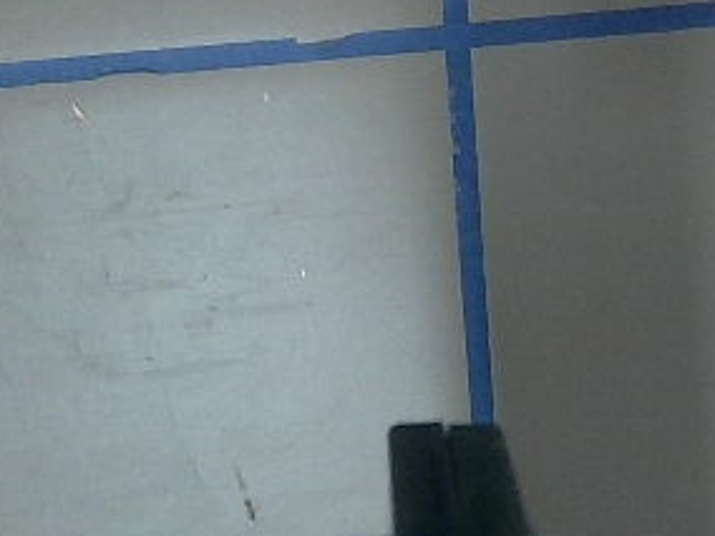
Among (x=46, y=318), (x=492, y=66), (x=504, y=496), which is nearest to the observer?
(x=504, y=496)

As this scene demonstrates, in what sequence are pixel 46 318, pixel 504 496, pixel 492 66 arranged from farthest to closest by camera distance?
1. pixel 46 318
2. pixel 492 66
3. pixel 504 496

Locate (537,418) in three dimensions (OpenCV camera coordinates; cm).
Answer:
(7.5, 6.3, 49.6)

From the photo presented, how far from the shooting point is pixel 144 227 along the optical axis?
0.483 m

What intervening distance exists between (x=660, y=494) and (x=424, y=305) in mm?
130

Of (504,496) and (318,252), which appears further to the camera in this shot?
(318,252)

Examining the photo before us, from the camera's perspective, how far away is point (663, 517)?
0.505 m

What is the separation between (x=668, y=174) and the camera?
469 millimetres

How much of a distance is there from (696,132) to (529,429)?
14.0cm

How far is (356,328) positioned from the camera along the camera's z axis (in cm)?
49.0

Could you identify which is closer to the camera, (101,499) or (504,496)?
(504,496)

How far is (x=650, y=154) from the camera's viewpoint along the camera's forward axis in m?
0.467

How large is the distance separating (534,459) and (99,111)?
0.756ft

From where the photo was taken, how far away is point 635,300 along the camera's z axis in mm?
482

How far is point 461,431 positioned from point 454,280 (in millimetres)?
332

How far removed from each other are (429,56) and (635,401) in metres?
0.167

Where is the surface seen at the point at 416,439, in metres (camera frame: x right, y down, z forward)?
(0.007, 0.022, 0.150)

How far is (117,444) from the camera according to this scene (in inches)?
19.93

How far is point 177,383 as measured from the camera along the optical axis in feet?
1.636

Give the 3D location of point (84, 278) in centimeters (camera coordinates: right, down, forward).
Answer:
(-11.3, 0.4, 48.9)

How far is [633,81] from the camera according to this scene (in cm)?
46.1

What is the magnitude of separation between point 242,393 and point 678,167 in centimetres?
20.1
